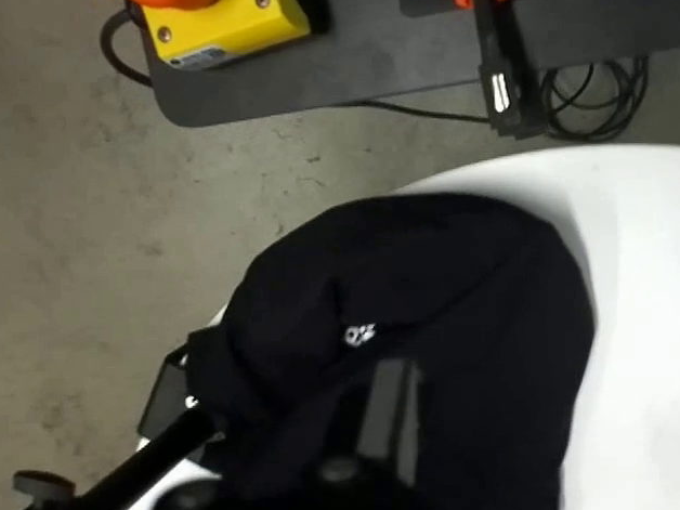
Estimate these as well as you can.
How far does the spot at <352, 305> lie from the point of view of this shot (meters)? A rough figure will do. 0.56 m.
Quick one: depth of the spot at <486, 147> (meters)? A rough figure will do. 1.41 m.
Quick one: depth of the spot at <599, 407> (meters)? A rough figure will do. 0.58 m.
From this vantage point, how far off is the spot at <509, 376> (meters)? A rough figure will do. 0.53 m.
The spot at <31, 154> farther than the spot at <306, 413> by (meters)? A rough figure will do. 1.17 m.
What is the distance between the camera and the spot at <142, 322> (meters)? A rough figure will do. 1.73 m.
